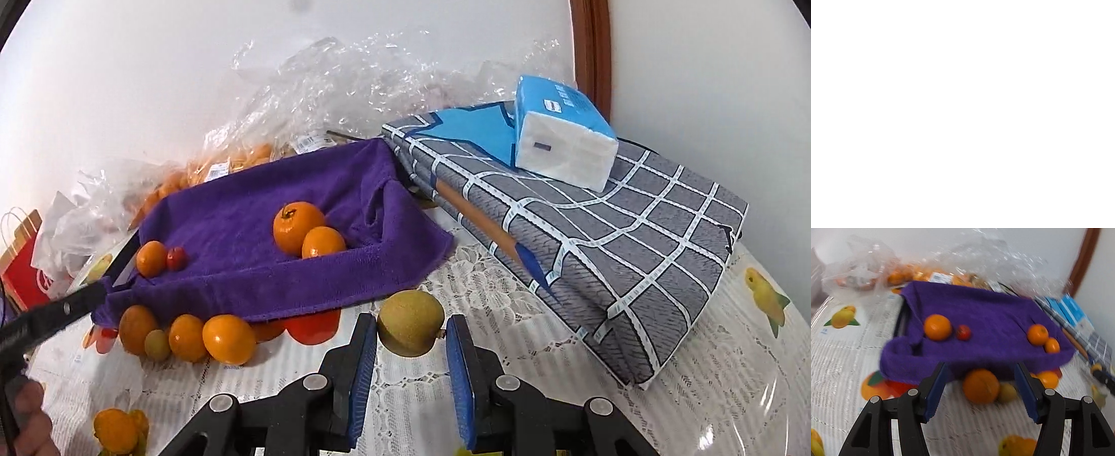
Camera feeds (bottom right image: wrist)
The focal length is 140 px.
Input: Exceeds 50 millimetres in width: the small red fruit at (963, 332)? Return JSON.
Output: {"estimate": false}
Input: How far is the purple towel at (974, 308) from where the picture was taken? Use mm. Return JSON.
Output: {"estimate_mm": 308}
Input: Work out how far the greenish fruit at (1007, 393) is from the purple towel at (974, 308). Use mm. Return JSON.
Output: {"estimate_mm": 204}
